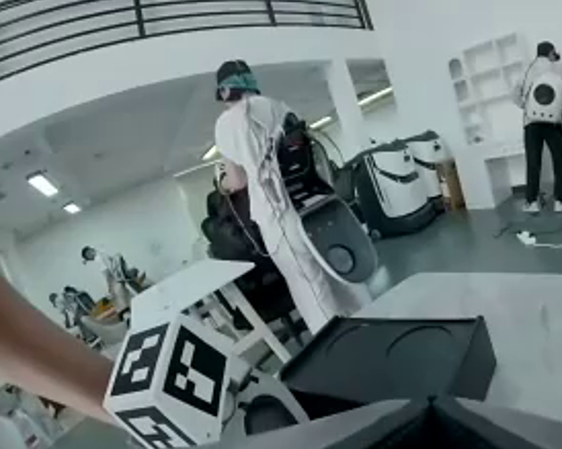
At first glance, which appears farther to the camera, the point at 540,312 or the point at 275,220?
the point at 275,220

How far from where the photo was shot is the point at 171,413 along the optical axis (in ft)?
0.664

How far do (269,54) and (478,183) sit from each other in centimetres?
284.5

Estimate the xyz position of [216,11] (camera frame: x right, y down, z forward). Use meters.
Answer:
(-0.904, -2.340, 3.446)

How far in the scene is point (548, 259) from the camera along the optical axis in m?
1.559

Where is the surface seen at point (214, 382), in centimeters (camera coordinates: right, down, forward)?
(-5.8, 11.8, 24.2)

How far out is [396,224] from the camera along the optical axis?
3396mm

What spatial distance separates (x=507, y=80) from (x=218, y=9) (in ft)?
11.053

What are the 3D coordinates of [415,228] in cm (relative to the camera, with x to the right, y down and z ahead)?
(149.7, 3.7, 334.7)

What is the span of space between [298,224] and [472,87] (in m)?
3.025

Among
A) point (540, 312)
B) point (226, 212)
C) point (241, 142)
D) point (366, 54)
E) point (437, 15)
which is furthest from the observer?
point (366, 54)

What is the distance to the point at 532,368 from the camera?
0.265m

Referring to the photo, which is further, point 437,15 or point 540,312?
point 437,15

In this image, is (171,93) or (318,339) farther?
(171,93)

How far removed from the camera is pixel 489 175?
2914 millimetres

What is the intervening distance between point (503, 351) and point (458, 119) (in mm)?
3894

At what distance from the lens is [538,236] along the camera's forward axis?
1.897 m

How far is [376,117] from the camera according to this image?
623.2 cm

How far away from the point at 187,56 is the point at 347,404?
3.580m

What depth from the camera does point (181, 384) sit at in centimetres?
21.9

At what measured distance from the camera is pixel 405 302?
0.593 metres

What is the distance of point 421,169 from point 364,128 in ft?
3.254

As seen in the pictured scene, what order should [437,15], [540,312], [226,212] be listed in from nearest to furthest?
[540,312] → [226,212] → [437,15]
